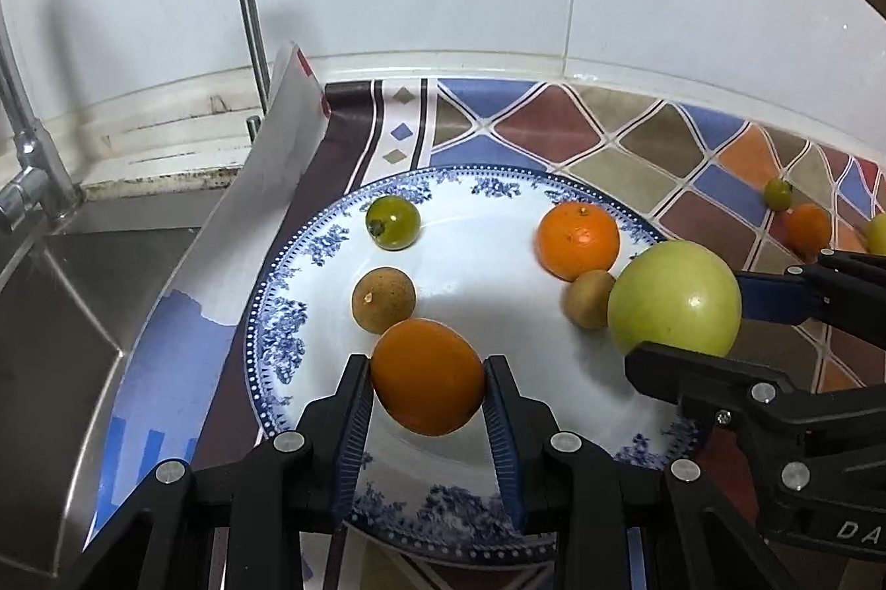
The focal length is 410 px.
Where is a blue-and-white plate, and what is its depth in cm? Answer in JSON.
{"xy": [325, 237], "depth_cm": 20.4}
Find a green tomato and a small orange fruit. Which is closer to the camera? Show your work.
Green tomato: at (393, 222), depth ≈ 19.5 cm
Small orange fruit: at (428, 376), depth ≈ 10.1 cm
Compare the depths: 10.1 < 19.5
Answer: small orange fruit
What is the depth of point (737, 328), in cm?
10.4
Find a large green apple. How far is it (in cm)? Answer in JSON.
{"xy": [675, 297], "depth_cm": 10.5}
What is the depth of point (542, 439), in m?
0.08
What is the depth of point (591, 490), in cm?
6.1
